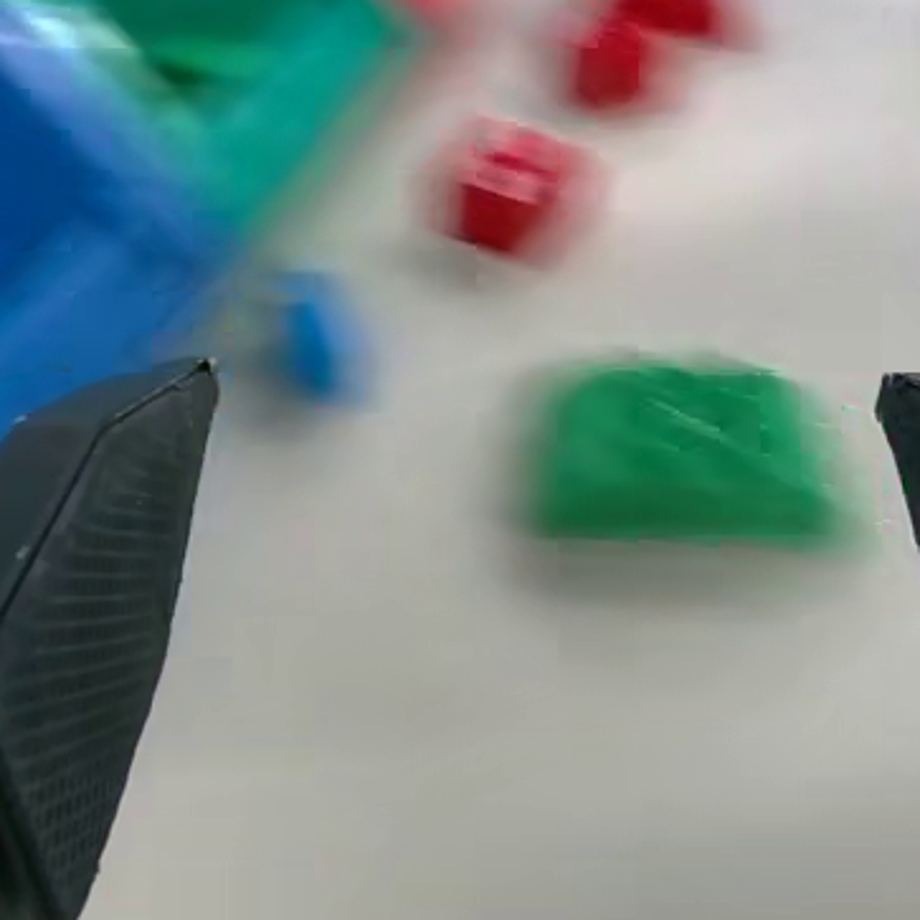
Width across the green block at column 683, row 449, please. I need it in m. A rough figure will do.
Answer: 0.04 m
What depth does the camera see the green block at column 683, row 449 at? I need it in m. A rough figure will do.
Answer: 0.19 m
